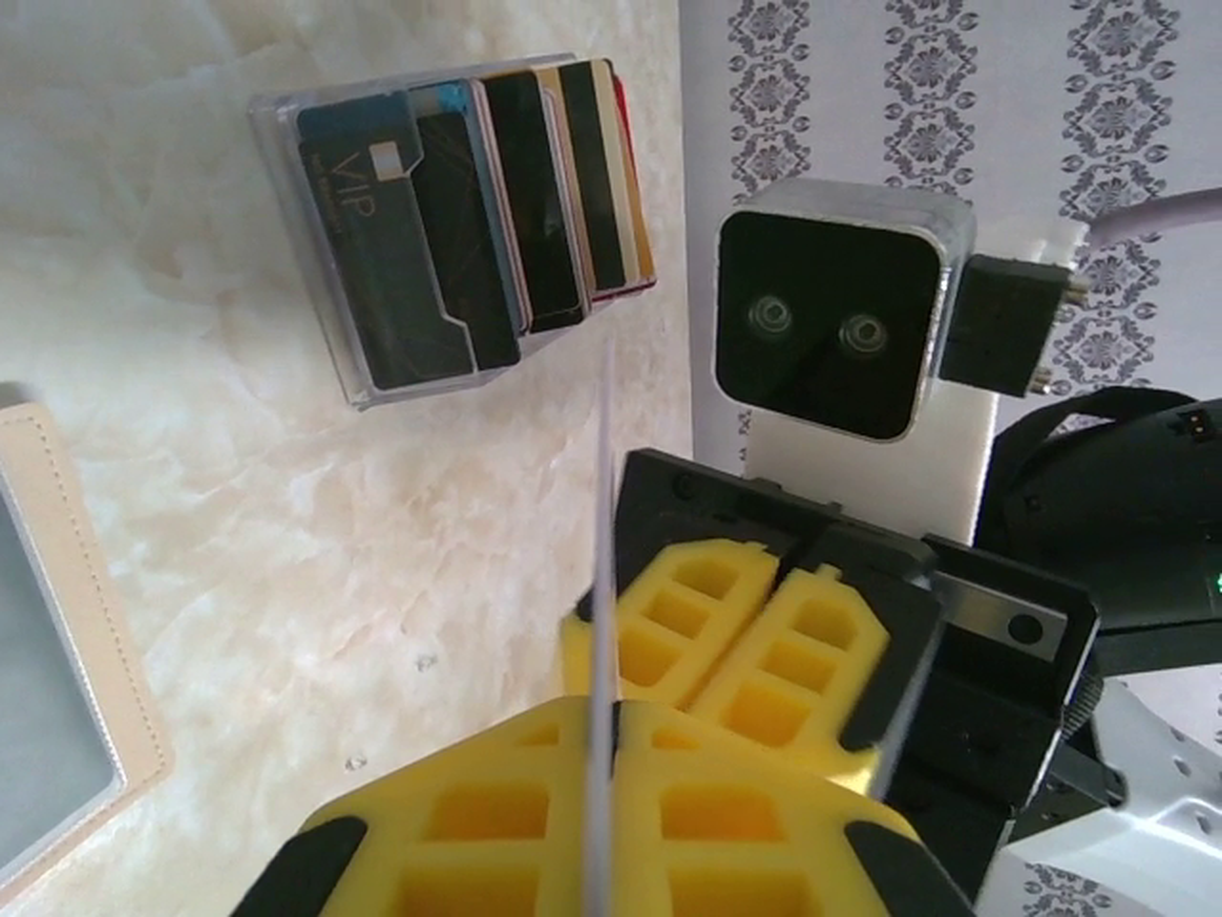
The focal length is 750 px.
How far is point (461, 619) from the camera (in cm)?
34.6
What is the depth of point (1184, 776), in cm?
26.2
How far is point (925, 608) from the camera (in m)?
0.13
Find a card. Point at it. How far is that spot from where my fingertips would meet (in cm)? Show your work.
Where the fingertips would meet: pixel (604, 739), depth ≈ 9.4 cm
Card: pixel (516, 100), depth ≈ 26.1 cm
Forward = object depth − fingertip depth = 26.1 − 9.4 = 16.7 cm
Right of the fingertips ≈ -2.9 cm
Down from the fingertips ≈ -16.2 cm
Straight-line distance = √(forward² + right² + down²) = √(16.7² + (-2.9)² + (-16.2)²) = 23.4 cm
